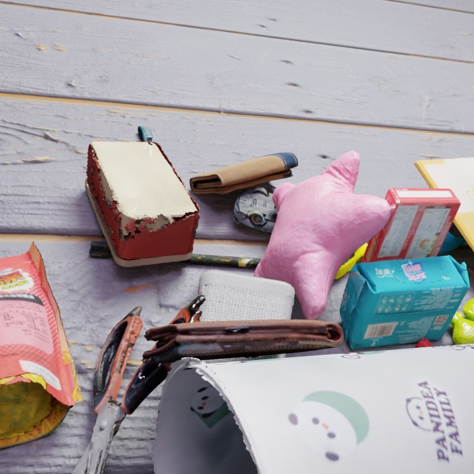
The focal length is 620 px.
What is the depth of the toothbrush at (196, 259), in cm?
67.9
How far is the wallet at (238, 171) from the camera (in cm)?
77.5
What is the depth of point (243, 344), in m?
0.437
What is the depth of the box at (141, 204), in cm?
67.9
